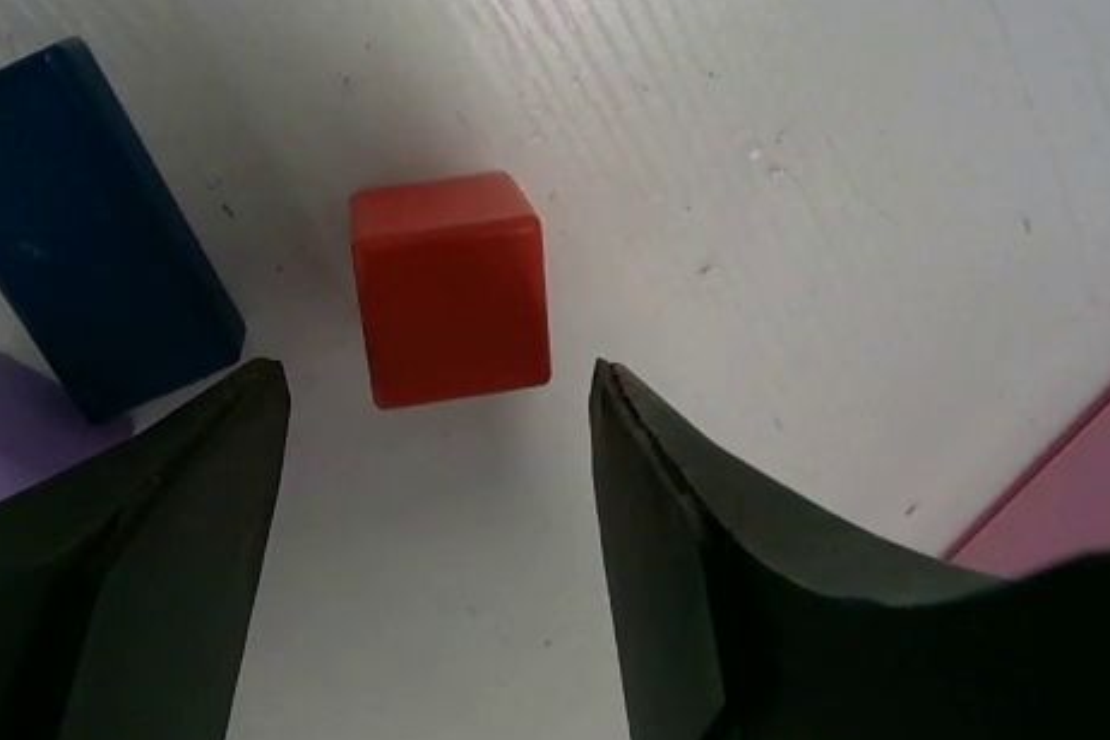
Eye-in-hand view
[request] Does a push to the right in the image carry the red cube at [448, 291] toward or away from the dark blue bar at [75, 229]?
[reply] away from
[request] If I flick the dark blue bar at [75, 229] sideways toward whichever left-or-right border of the image is closest, does it go left or right?
[reply] left
